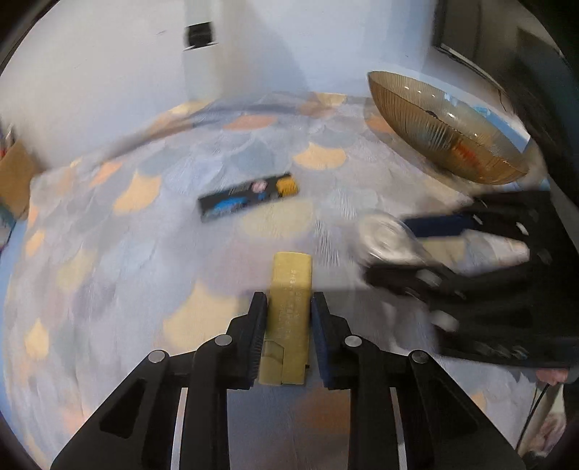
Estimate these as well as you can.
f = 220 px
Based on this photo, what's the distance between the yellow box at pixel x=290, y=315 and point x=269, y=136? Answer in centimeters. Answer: About 17.7 centimetres
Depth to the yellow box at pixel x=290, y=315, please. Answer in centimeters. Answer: About 11.0 centimetres
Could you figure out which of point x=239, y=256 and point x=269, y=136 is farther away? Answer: Point x=269, y=136
